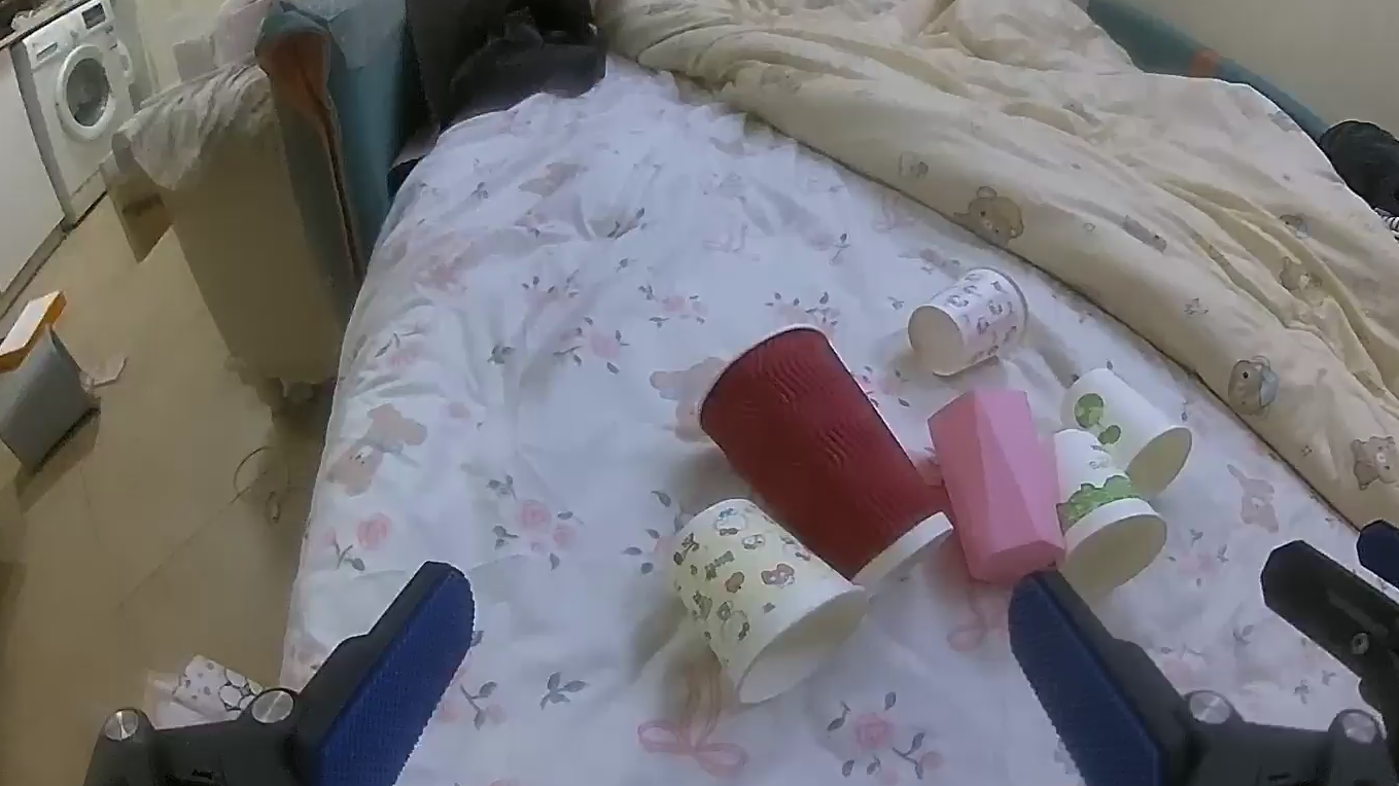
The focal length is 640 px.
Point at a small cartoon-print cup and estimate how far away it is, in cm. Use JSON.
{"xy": [762, 600], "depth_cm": 23.7}
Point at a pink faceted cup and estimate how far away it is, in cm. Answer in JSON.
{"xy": [999, 487], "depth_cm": 30.9}
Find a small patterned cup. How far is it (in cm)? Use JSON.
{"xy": [968, 322], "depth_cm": 41.2}
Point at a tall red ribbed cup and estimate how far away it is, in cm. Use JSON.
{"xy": [824, 456], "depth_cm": 30.2}
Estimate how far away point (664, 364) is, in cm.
41.1
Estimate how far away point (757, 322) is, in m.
0.458
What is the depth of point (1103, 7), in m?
1.181
